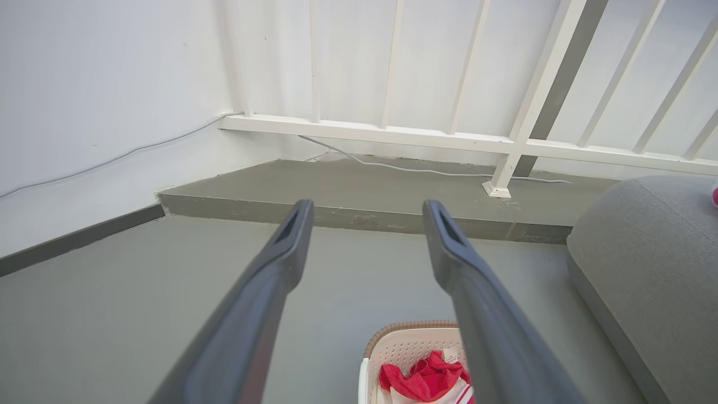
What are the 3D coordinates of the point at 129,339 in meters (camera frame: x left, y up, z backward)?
(0.452, -0.293, -0.514)

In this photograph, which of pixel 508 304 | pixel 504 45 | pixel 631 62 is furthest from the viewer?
pixel 504 45

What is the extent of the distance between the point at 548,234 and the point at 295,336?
2.491ft

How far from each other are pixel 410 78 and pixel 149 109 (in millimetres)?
775

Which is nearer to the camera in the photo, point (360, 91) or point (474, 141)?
point (474, 141)

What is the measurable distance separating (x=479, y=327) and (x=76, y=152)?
863 millimetres

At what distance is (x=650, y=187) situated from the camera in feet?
1.66

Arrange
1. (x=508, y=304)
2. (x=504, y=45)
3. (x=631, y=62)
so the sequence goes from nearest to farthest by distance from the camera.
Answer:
(x=508, y=304) → (x=631, y=62) → (x=504, y=45)

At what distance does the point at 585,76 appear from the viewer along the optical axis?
0.86 metres

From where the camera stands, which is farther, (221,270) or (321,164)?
(321,164)

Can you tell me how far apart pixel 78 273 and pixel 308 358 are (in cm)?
59.9

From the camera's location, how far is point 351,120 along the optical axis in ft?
3.40

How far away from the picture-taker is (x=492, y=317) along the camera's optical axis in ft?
0.21

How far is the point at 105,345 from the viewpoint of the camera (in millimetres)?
499

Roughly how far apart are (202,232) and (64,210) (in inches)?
12.43

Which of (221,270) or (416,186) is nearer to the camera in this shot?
(221,270)

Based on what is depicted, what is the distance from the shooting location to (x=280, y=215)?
2.600ft

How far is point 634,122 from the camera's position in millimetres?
991

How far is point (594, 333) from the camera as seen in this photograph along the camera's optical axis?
23.23 inches

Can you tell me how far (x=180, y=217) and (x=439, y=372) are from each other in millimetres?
788

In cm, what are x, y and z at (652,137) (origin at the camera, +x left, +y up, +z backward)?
(-87.8, 16.2, -76.6)

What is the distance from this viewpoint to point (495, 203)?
33.28 inches

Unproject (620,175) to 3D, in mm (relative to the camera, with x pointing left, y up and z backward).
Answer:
(-1059, 67, -1053)
